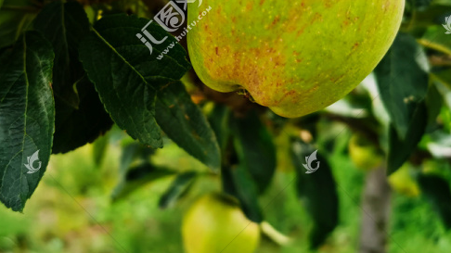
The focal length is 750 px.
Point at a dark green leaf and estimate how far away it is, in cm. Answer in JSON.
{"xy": [16, 121], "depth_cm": 26.9}
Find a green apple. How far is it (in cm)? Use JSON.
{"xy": [289, 1], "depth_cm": 23.8}
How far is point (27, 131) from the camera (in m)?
0.265
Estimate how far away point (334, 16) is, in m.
0.239
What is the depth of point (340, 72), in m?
0.248
